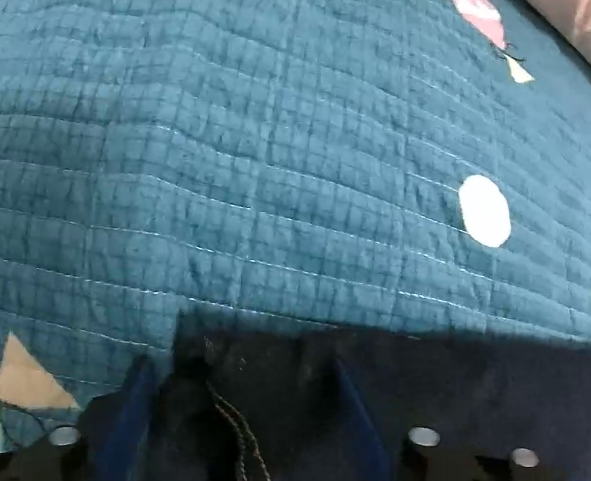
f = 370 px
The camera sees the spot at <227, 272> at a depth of 13.4 cm.
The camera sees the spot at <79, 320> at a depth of 10.8 cm.
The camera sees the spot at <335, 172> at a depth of 15.5 cm.
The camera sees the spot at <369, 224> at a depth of 15.8 cm.
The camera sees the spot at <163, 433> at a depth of 10.5 cm.
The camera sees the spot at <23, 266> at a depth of 10.2 cm.
